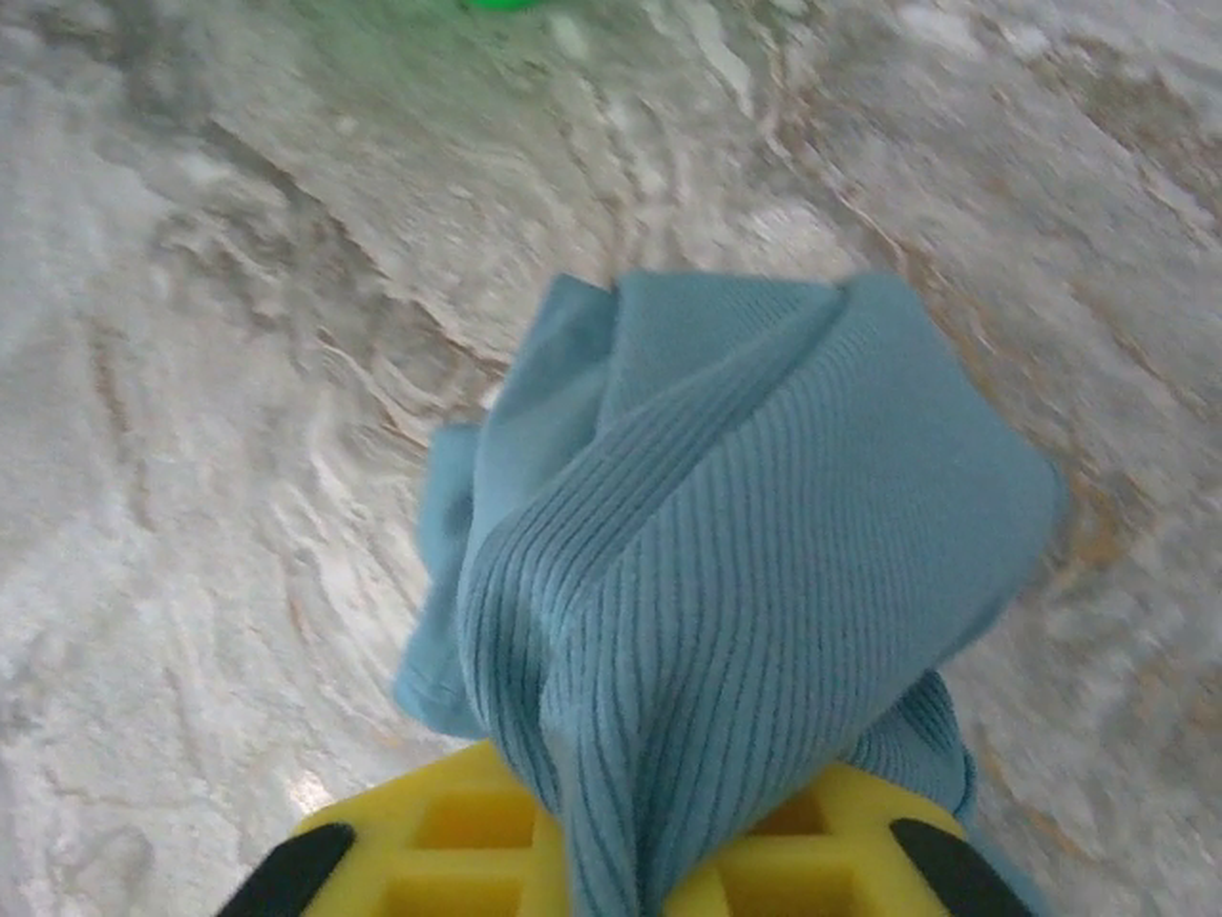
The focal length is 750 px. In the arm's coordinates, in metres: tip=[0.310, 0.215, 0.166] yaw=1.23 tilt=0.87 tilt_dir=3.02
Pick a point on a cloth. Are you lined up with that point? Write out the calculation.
Cloth: pixel (736, 505)
Spot straight below the gripper: (622, 741)
Offset right in the image: about 0.019 m
Offset up in the image: about 0.022 m
Image right, in the arm's axes = (cos(yaw), sin(yaw)) = (cos(1.23), sin(1.23)) = (0.334, 0.942)
Image up, in the arm's axes = (-sin(yaw), cos(yaw)) = (-0.942, 0.334)
Move = offset right * image right + offset up * image up = 0.019 * (0.334, 0.942) + 0.022 * (-0.942, 0.334) = (-0.014, 0.025) m
Goal = tip + move = (0.310, 0.215) + (-0.014, 0.025) = (0.296, 0.240) m
Distance to move = sqrt((-0.014)^2 + 0.025^2) = 0.029 m
Lined up (within 0.02 m)? 0.029 >= 0.02, so no
